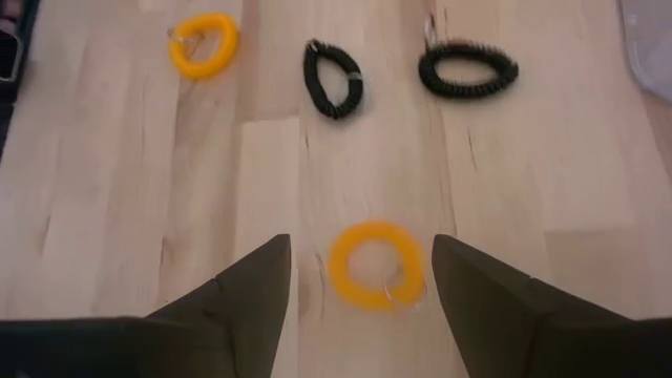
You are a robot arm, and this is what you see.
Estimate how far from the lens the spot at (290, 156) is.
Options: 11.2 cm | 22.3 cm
22.3 cm
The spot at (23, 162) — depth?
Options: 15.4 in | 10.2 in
10.2 in
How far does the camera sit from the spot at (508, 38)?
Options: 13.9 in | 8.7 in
8.7 in
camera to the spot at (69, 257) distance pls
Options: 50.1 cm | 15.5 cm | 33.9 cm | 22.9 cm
22.9 cm
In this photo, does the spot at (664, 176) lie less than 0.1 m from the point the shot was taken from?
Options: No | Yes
No
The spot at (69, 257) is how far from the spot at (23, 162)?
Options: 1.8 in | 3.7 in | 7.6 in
3.7 in
